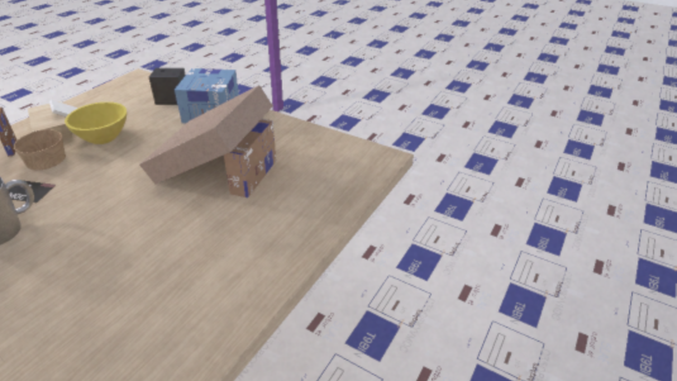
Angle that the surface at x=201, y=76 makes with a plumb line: 90 deg
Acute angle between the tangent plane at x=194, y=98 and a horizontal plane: 90 deg
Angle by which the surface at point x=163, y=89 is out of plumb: 0 deg
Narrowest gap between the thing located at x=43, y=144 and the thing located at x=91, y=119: 0.7in
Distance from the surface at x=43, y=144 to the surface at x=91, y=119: 4.2in
